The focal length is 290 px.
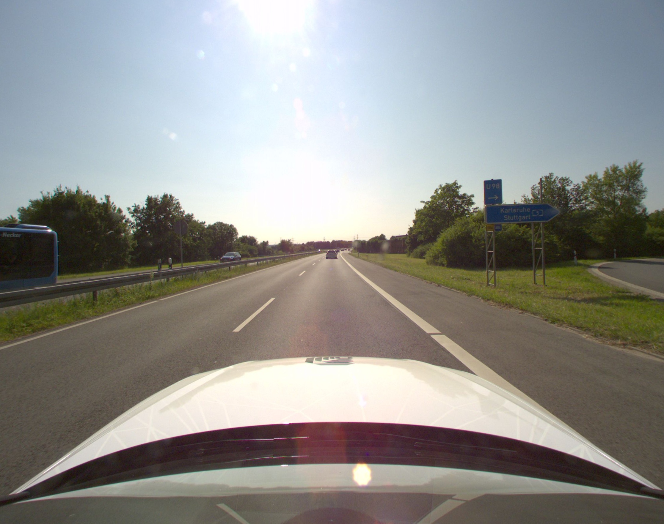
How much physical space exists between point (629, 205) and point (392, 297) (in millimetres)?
43785

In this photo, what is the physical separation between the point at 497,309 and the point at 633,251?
4700 cm

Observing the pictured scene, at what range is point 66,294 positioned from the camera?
7.41 m

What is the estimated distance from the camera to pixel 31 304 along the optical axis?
6439 millimetres

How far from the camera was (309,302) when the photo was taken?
8.55m

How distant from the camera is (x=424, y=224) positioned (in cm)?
3269

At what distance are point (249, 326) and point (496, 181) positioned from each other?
10.1 metres

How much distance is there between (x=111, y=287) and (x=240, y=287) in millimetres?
4523

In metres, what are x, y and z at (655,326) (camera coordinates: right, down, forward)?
(5.35, 1.04, 4.97)

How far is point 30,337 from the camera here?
5751 mm

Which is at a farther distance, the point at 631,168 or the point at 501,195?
the point at 631,168

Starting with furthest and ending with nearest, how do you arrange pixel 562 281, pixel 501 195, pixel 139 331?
pixel 562 281, pixel 501 195, pixel 139 331

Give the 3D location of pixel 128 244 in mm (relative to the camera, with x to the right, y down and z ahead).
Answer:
(-26899, -2335, 37282)

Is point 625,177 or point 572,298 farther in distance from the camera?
point 625,177

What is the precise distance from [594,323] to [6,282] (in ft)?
61.5

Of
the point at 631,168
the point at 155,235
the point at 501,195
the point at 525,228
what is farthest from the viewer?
the point at 155,235

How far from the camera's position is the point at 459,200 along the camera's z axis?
33.5 metres

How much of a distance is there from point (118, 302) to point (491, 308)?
10481 millimetres

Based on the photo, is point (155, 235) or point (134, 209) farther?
point (155, 235)

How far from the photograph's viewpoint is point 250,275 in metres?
18.8

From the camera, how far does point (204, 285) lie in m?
13.8

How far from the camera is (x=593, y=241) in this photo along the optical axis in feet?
111

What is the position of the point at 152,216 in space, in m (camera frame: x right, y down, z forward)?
(-31.18, -7.73, 48.77)
